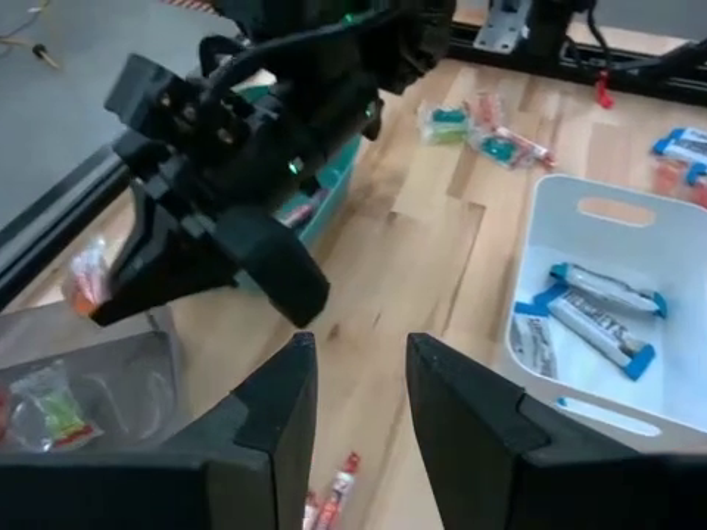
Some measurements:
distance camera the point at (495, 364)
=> ~15.0 in
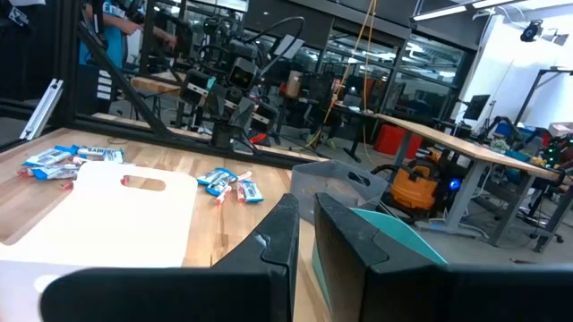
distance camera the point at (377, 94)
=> ~192.8 in
